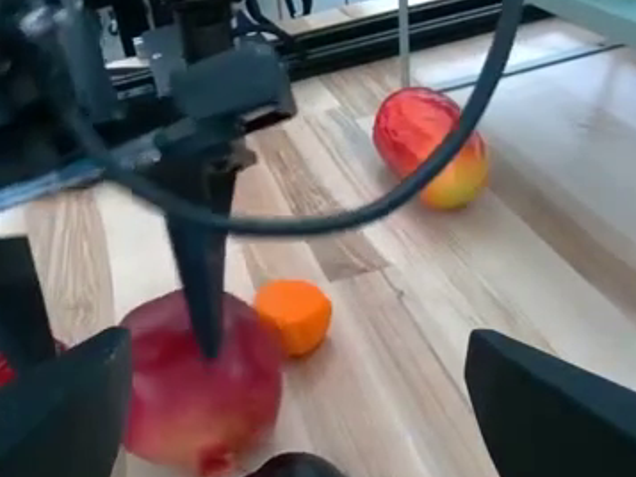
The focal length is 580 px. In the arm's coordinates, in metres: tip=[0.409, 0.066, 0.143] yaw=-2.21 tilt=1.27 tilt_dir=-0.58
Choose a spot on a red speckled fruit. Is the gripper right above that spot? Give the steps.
Red speckled fruit: at (417, 116)
Spot straight below the gripper: below the picture
Offset right in the picture ≈ 0.084 m
Offset up in the picture ≈ 0.284 m
Picture right, in the arm's axes = (cos(yaw), sin(yaw)) = (cos(-2.21), sin(-2.21)) = (-0.597, -0.803)
Picture up, in the arm's axes = (-sin(yaw), cos(yaw)) = (0.803, -0.597)
Move = offset right × picture right + offset up × picture up = 0.084 × (-0.597, -0.803) + 0.284 × (0.803, -0.597) = (0.178, -0.237) m
Target = tip + move = (0.409, 0.066) + (0.178, -0.237) = (0.587, -0.171) m
Length of the move = √(0.178² + (-0.237)²) = 0.296 m
Lined up (within 0.02 m)? 0.296 ≥ 0.02, so no
